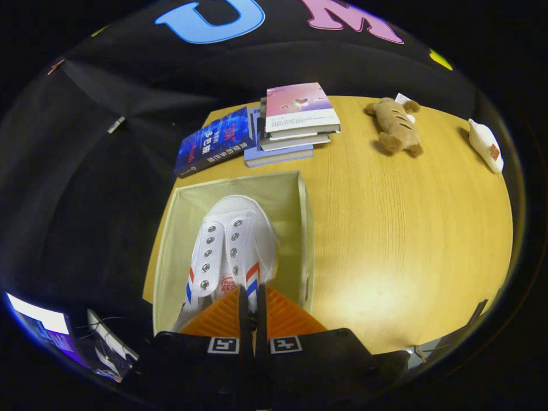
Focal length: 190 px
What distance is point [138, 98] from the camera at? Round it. Approx. 55 centimetres
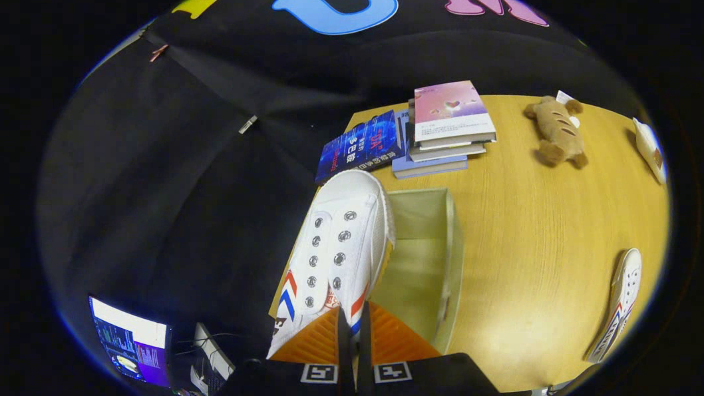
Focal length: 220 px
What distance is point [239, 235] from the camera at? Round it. Approx. 78 centimetres
